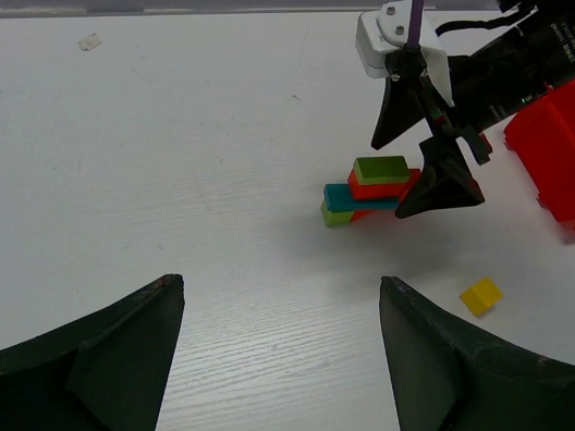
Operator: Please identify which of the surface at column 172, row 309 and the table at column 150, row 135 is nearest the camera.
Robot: The surface at column 172, row 309.
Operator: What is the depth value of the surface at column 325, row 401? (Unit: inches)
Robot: Roughly 14.2 inches.
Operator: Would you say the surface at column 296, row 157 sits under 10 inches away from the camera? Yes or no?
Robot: No.
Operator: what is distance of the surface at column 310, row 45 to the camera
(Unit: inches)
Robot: Roughly 23.7 inches.
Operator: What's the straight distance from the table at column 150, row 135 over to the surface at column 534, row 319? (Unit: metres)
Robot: Roughly 0.455 metres.
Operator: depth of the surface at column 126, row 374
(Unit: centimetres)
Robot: Roughly 10.1 centimetres.
